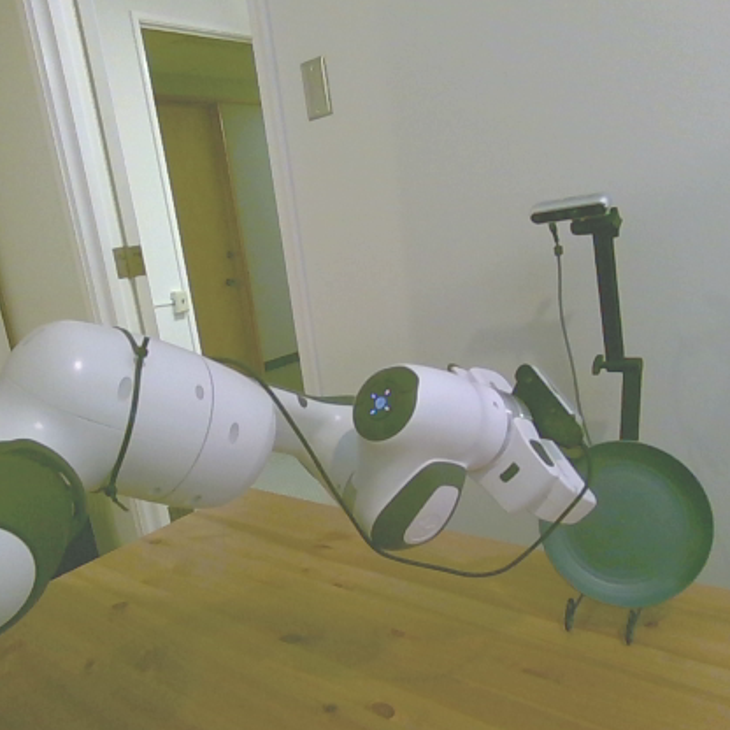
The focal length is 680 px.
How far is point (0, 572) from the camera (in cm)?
33.2
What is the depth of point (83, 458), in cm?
40.1
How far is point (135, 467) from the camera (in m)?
0.42
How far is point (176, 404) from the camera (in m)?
0.43
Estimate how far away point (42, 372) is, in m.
0.39
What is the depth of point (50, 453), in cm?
37.1
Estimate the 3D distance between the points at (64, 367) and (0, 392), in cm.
4.4
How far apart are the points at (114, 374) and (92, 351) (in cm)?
1.9
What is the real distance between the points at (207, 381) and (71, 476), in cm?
11.1
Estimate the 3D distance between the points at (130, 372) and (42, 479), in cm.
8.4
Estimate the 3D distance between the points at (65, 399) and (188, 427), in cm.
7.6
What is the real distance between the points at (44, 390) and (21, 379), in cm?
1.8
